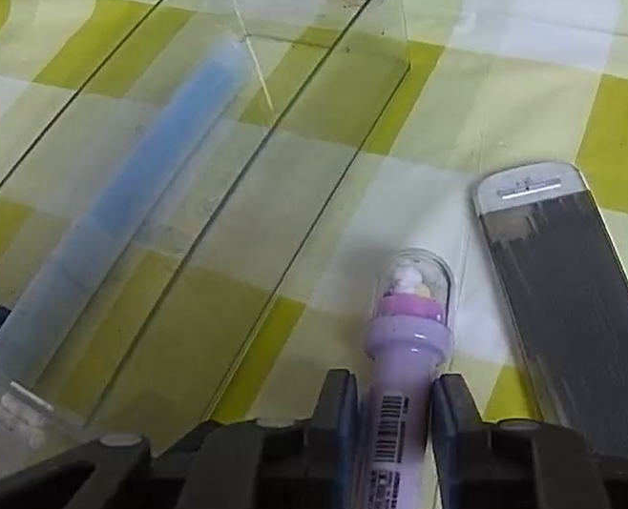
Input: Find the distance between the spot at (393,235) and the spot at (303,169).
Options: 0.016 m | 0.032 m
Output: 0.032 m
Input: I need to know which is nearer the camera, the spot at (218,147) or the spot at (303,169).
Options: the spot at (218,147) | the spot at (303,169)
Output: the spot at (303,169)
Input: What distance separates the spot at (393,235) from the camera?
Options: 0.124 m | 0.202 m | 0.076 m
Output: 0.202 m
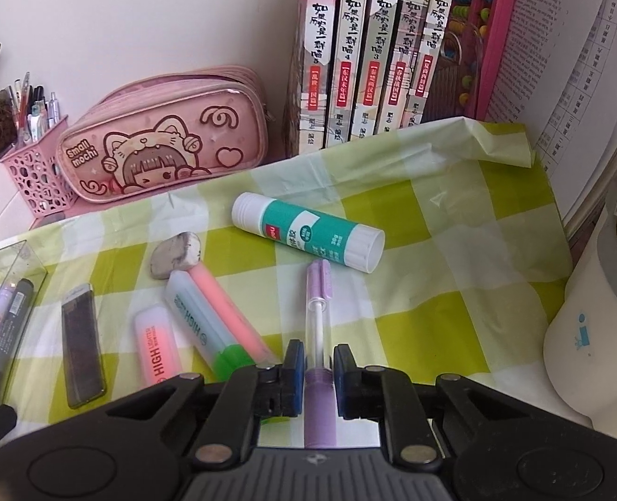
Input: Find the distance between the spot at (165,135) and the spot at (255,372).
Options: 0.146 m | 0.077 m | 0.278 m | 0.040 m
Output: 0.278 m
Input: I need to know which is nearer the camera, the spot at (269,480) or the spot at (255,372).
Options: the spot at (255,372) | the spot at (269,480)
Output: the spot at (269,480)
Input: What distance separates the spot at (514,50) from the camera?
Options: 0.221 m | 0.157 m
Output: 0.221 m
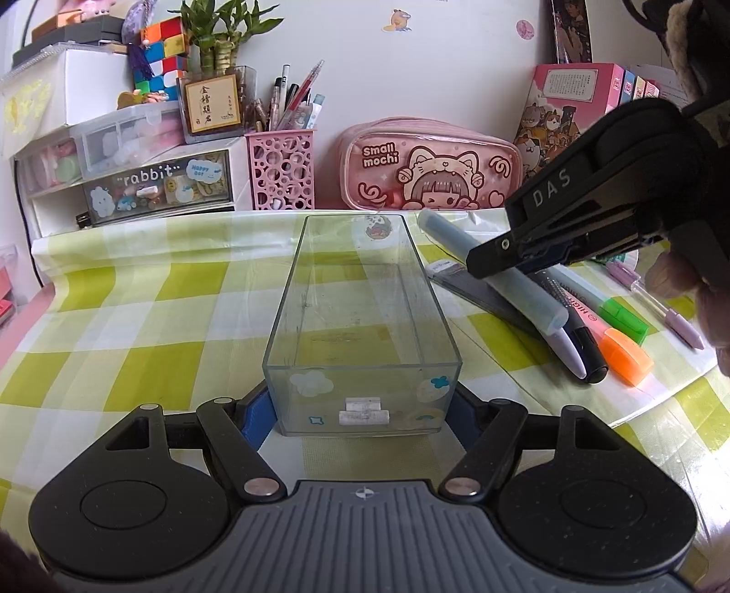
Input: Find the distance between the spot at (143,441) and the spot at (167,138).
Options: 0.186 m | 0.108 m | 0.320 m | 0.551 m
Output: 0.320 m
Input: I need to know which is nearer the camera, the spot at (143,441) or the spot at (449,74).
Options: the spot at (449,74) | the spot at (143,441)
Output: the spot at (143,441)
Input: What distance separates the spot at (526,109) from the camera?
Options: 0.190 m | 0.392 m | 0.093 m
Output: 0.392 m
